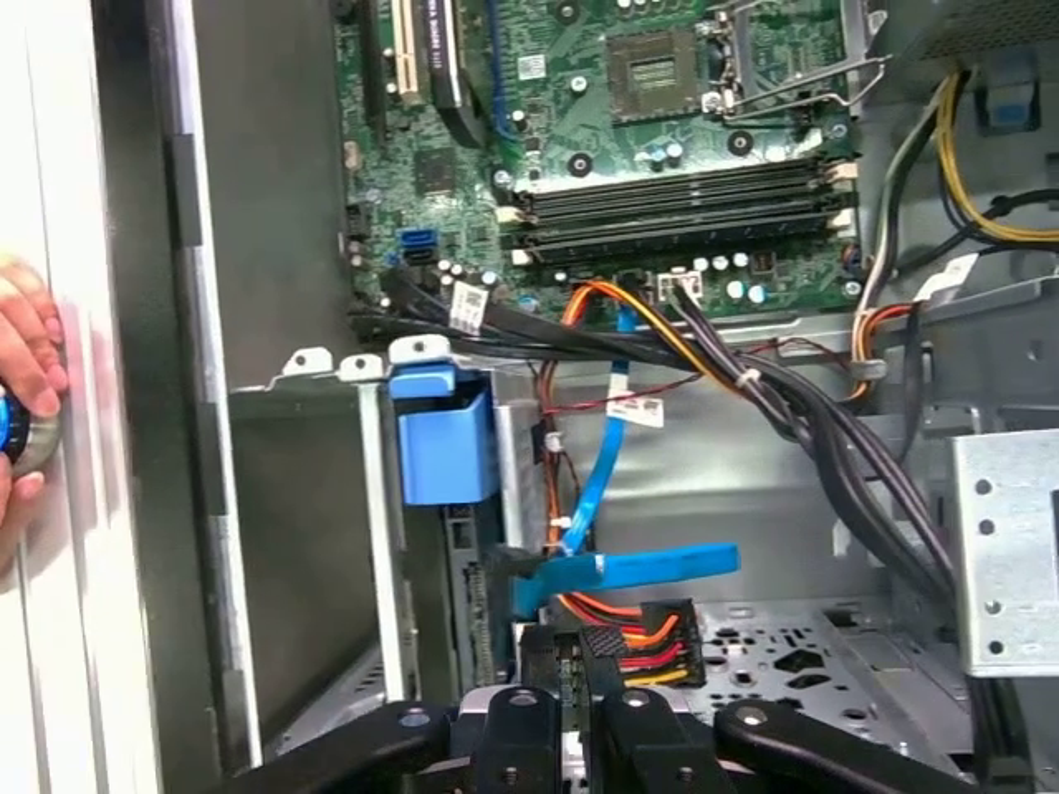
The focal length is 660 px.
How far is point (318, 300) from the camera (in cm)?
28.5
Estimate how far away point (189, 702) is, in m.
0.181
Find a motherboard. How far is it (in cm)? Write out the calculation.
Location: (541, 148)
Edge pixels: (346, 158), (854, 158)
Apparent size = 854 - 346 = 508 px
Real size ~ 24.0 cm
Distance from the camera = focal length * real size / apparent size = 660 * 24.0 / 508 = 31.2 cm
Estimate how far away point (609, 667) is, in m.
0.133
